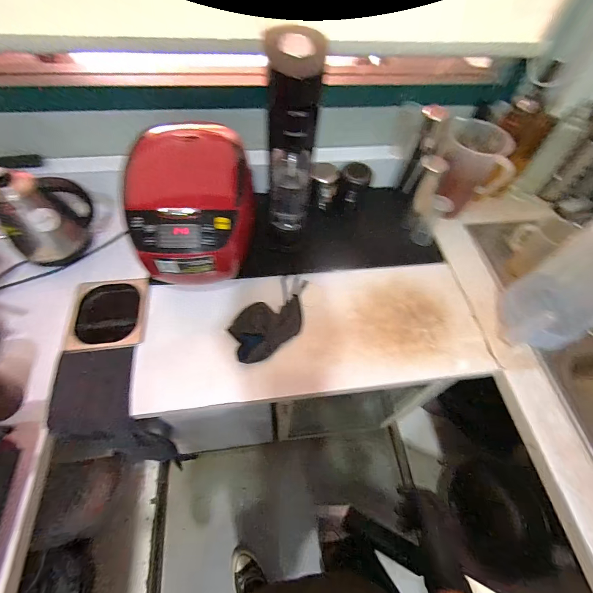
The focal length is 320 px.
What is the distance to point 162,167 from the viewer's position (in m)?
0.606

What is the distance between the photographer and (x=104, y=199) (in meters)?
0.787

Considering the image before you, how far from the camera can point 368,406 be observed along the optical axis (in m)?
1.457

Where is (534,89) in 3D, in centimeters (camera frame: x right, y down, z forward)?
(61.4, -53.5, 83.1)

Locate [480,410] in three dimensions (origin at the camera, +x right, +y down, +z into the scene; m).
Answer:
(0.643, 0.398, 1.121)

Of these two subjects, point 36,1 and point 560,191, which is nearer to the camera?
point 560,191

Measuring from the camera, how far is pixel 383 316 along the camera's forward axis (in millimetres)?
750

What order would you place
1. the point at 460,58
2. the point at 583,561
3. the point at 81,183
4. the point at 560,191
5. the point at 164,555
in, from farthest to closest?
the point at 164,555, the point at 560,191, the point at 460,58, the point at 81,183, the point at 583,561

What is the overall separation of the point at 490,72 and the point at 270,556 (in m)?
1.738

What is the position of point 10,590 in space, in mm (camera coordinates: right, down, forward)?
(-424, 436, 477)

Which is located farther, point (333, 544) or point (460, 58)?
point (333, 544)

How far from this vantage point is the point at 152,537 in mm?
1144

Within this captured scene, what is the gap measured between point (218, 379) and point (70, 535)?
2.341 feet

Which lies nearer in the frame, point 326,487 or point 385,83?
point 385,83

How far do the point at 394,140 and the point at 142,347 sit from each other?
87.1cm

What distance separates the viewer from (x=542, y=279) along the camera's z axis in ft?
2.502

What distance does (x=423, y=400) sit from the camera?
1.301 meters

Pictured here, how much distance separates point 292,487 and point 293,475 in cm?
4.6

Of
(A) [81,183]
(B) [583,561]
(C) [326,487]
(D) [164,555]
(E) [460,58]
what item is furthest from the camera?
(C) [326,487]

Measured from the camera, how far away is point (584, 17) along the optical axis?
713 millimetres

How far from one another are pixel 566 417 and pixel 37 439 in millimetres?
993

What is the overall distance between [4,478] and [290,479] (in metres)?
1.093

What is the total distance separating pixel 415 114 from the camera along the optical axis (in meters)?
0.880
